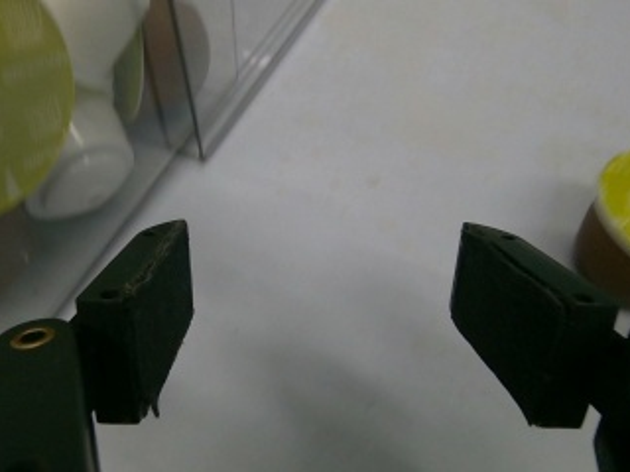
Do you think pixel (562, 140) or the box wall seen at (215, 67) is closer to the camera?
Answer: It looks like the box wall seen at (215, 67) is nearer.
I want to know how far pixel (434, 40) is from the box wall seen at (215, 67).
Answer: 130 mm or so.
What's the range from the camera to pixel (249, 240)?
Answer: About 155 mm from the camera.
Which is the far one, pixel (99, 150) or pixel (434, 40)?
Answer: Pixel (434, 40) is farther.
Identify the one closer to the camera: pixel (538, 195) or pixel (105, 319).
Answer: Closer: pixel (105, 319)
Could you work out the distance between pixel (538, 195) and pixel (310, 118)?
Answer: About 100 mm.
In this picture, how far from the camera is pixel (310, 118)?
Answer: Somewhere near 193 mm.
